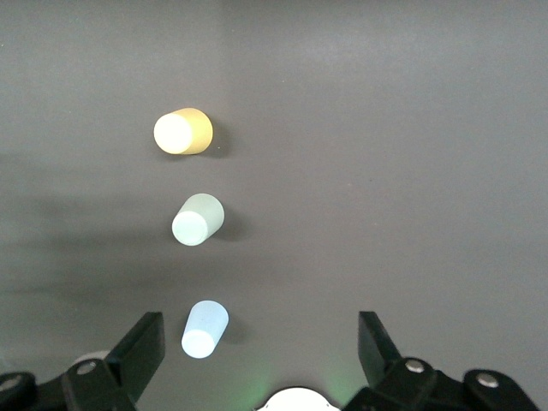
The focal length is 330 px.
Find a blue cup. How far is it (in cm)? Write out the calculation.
Position in the image: (205, 328)
Opposite edges: (194, 357), (215, 302)
Apparent size = sqrt((215 - 194)^2 + (357 - 302)^2) = 59 px
Physical size: about 10.4 cm
Distance from the camera = focal length * physical size / apparent size = 330 * 10.4 / 59 = 58.2 cm
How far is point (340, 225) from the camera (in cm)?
59.0
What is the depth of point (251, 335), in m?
0.657
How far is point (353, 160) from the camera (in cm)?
55.9
